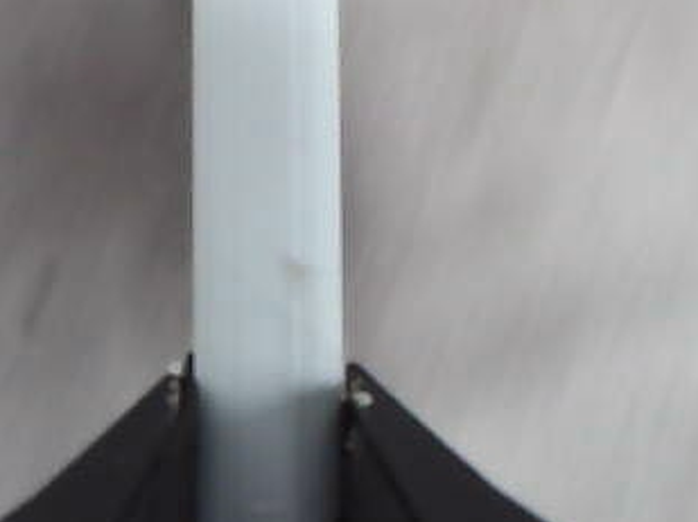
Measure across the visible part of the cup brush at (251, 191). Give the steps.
Real size ≈ 1.7 cm
Opposite edges: (194, 192), (341, 191)
Size in pixels = √((341 - 194)² + (192 - 191)²) = 147 px
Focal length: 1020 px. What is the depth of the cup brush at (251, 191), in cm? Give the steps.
Distance = focal length × real size / size in pixels = 1020 × 1.7 / 147 = 11.8 cm
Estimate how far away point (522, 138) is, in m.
0.249
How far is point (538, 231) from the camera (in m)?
0.244
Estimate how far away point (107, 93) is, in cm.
23.5
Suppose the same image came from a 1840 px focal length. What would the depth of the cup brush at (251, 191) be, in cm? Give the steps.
Distance = focal length × real size / size in pixels = 1840 × 1.7 / 147 = 21.3 cm
